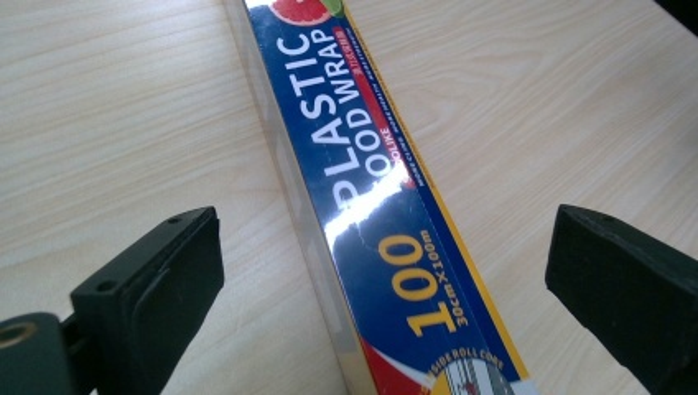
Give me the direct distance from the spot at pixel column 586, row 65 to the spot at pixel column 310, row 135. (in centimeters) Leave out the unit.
27.2
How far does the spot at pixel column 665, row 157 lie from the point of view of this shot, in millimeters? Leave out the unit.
264
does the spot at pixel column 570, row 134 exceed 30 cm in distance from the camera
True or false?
False.
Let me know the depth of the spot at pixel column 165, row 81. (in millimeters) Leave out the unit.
195
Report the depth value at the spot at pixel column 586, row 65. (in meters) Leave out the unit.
0.290
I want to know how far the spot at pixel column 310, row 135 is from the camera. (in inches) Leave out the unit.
5.4
